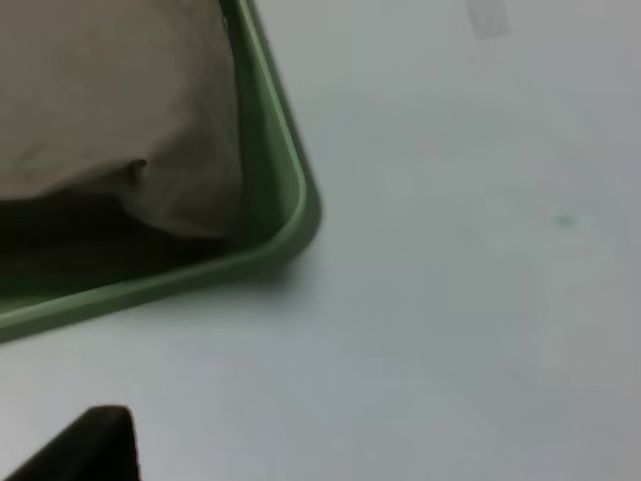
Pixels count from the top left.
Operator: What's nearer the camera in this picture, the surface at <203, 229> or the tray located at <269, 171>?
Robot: Should be the surface at <203, 229>.
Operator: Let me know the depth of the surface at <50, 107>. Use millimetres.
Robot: Maybe 366 millimetres.
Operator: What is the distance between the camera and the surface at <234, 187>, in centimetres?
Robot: It's 36.5 centimetres away.
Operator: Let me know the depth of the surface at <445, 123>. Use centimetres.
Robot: Around 43.6 centimetres.
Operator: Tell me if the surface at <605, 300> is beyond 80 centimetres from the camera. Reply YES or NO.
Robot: NO
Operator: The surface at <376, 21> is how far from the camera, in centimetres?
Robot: Maybe 47.6 centimetres.
